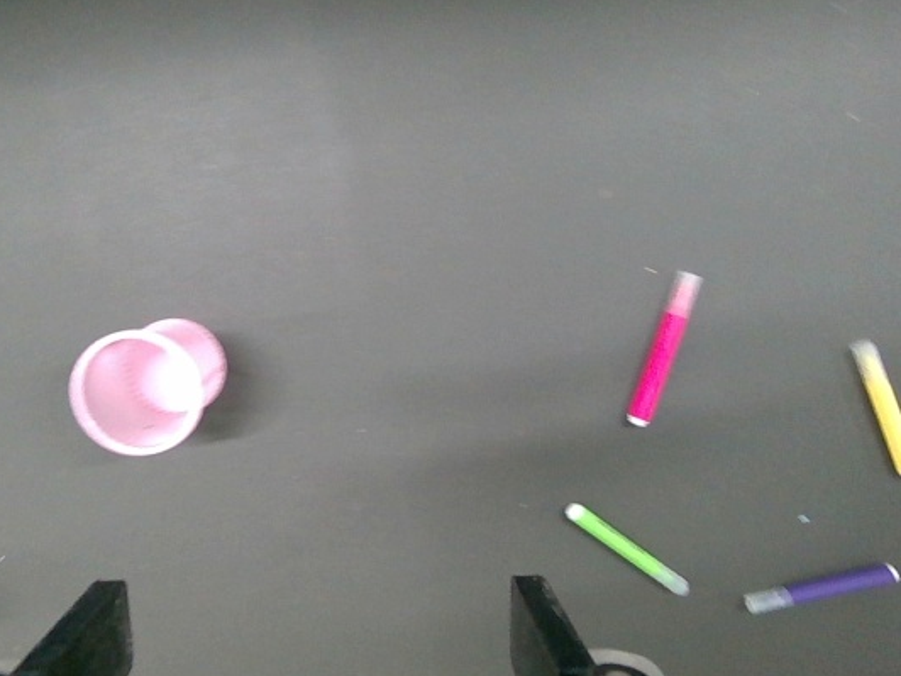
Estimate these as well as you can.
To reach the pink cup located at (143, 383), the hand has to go left.
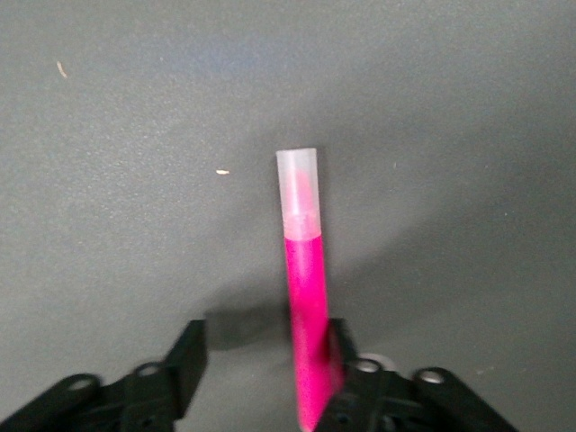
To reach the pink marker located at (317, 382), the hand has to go right.
